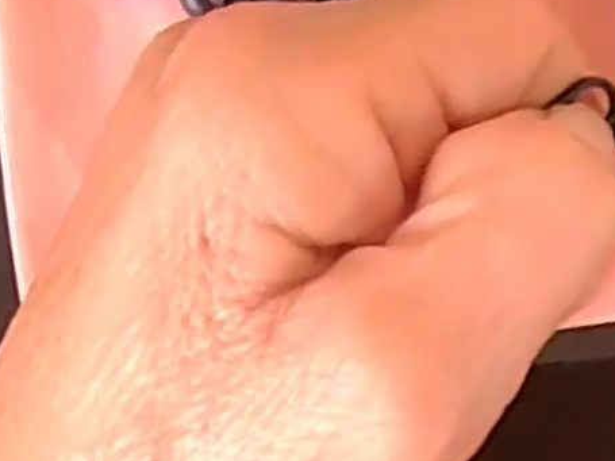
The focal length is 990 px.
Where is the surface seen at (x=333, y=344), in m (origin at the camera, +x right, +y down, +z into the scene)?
(0.003, 0.012, 0.102)

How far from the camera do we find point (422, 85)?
0.116 meters

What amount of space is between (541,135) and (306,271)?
3.0 centimetres

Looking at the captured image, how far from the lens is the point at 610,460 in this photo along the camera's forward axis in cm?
37.1

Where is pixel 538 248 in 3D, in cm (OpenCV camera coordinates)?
(2.5, 0.2, 10.5)

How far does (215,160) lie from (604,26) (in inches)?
4.31

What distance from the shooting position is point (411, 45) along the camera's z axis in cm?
11.5

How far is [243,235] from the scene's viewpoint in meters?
0.107

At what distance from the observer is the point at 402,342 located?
102 millimetres

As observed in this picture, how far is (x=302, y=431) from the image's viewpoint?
0.102 metres

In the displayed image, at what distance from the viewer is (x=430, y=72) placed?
0.117 meters

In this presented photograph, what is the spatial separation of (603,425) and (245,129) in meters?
0.306

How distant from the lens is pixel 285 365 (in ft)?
0.336

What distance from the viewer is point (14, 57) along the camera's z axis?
0.175 meters

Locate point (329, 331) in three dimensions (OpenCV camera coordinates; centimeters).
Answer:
(0.2, 1.0, 10.2)

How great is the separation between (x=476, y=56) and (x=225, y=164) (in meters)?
0.035

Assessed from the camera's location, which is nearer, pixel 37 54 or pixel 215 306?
pixel 215 306

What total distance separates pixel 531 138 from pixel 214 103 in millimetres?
36

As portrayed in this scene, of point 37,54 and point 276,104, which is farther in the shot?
point 37,54

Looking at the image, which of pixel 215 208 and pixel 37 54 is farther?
pixel 37 54
